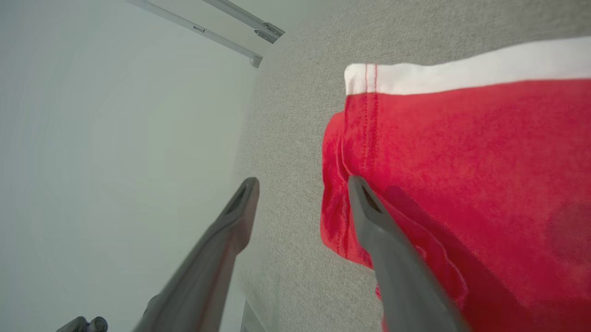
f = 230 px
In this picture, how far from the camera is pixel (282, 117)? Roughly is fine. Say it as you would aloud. Three hundred fifty-one millimetres
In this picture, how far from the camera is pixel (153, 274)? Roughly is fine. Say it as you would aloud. Six hundred fifty-nine millimetres
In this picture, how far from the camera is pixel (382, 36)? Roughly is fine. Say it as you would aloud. Two hundred twenty-eight millimetres
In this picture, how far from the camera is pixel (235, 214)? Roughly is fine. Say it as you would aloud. Eighty-three millimetres
